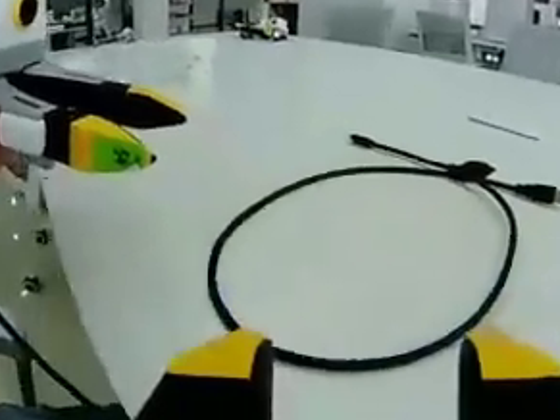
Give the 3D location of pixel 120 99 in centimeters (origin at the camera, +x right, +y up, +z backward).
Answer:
(-11.6, 7.3, -26.6)

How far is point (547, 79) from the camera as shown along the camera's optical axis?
1019 millimetres

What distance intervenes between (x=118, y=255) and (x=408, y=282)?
202mm

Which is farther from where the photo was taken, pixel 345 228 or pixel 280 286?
pixel 345 228

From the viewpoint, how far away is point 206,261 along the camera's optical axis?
10.93 inches

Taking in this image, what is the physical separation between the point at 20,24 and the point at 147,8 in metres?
7.75

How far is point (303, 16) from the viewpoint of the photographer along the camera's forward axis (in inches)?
130.19

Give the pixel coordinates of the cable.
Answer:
(214, 266)

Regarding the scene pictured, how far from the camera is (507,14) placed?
2070 millimetres

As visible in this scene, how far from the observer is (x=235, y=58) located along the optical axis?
3.552 feet

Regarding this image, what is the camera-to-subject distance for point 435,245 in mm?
284

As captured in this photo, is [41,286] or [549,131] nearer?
[549,131]

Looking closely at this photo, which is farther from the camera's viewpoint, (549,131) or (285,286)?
(549,131)

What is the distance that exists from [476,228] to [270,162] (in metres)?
0.22

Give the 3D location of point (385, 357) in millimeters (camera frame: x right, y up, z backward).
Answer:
(49, -75, -190)

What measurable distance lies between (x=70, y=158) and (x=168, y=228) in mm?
117

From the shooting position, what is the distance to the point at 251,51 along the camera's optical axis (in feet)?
4.12

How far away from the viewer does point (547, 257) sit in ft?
0.84
